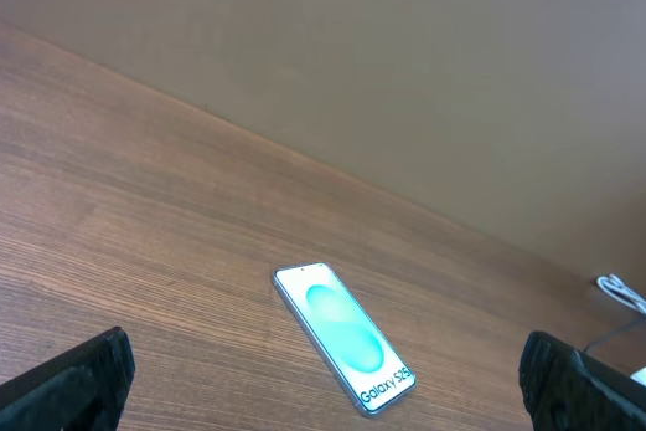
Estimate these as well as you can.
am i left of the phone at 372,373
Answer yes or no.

yes

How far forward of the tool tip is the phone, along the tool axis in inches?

6.4 in or so.

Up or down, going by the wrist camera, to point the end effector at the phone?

Move the hand down.

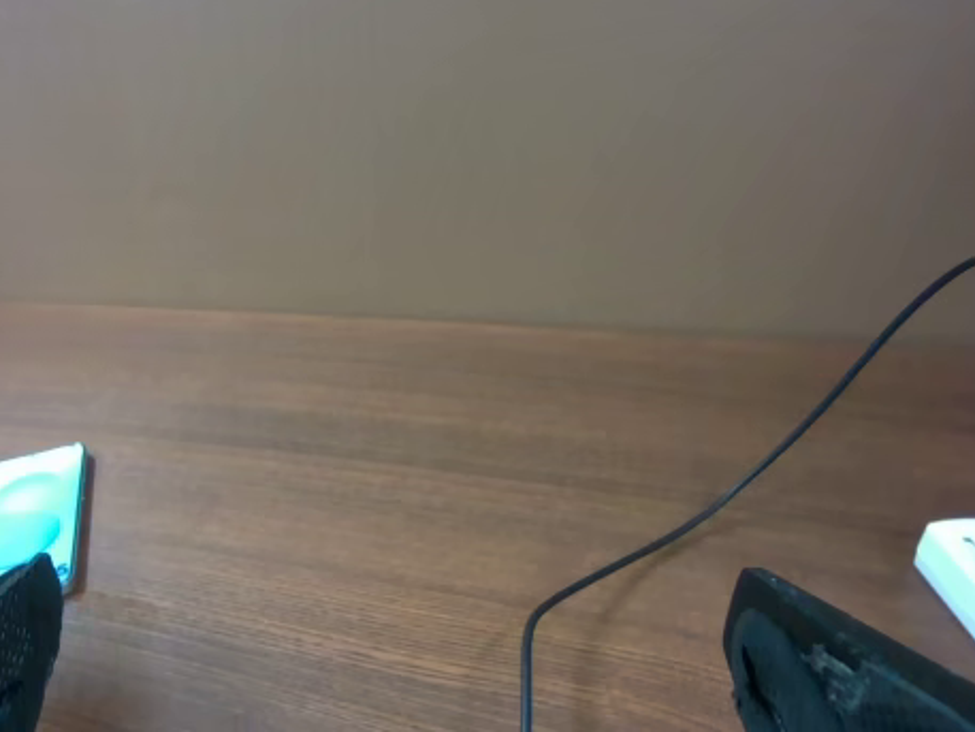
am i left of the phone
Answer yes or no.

no

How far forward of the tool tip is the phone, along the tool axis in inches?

10.2 in or so.

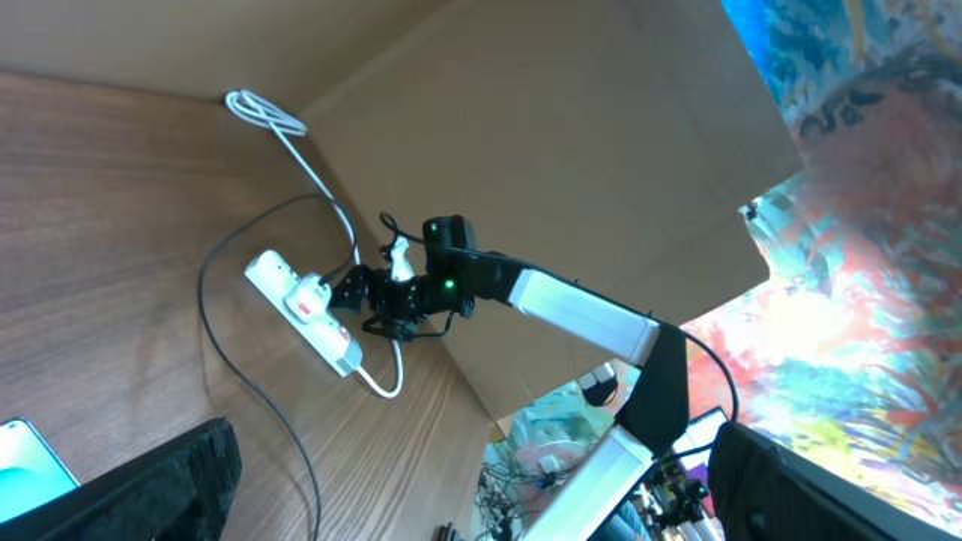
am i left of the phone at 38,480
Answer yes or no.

no

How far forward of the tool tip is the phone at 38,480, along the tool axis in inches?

6.3 in or so.

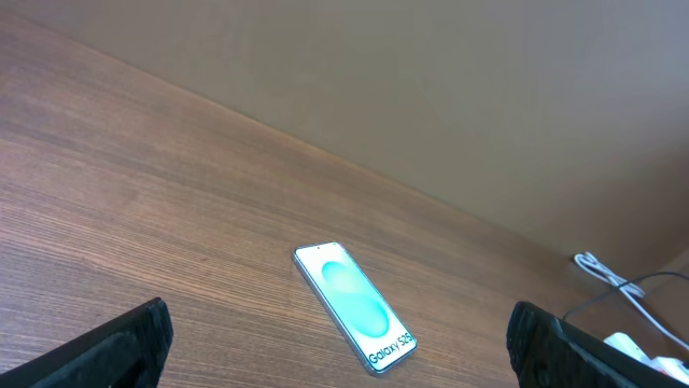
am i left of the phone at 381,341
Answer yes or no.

yes

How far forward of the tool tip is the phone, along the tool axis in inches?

6.4 in or so.

